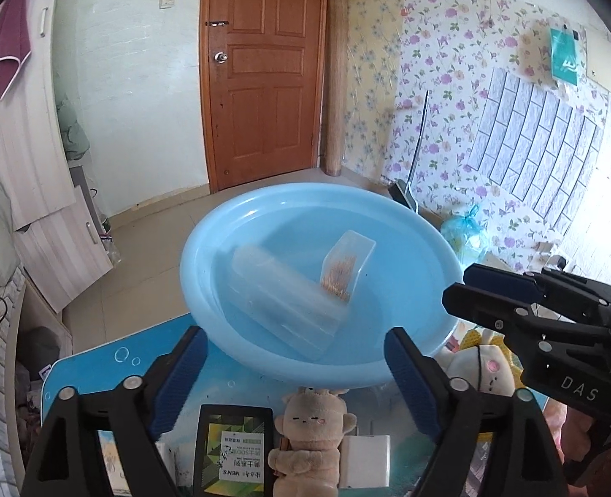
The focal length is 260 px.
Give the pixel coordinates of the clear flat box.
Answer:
(285, 302)

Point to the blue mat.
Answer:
[87, 365]

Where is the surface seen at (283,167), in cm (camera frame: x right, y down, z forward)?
(-16.3, -61.6, 189.0)

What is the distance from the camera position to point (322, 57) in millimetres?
1490

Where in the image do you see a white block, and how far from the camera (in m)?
(365, 460), 0.140 m

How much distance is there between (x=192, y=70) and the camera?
3.612ft

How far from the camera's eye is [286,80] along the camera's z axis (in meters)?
1.483

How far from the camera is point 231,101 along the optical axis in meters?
1.362

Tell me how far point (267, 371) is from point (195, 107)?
1.561m

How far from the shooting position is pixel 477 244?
1.061 meters

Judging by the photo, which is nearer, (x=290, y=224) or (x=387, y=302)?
(x=387, y=302)

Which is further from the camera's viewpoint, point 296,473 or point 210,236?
point 210,236

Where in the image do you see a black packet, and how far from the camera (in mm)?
(232, 449), 144 mm

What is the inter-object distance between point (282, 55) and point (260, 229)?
5.317 ft

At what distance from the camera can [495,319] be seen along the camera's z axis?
10.1 centimetres

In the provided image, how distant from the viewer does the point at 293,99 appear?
160.1 cm

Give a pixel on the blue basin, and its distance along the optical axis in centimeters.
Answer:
(428,247), 25.1 centimeters

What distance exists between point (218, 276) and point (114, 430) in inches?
7.89

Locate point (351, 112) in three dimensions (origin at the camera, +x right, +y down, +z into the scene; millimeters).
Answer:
(336, -976, 1669)

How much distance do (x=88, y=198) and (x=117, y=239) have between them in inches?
15.62

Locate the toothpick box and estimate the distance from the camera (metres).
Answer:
[346, 268], 0.212 metres

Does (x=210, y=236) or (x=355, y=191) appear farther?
(x=355, y=191)

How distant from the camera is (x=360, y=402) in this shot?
202mm
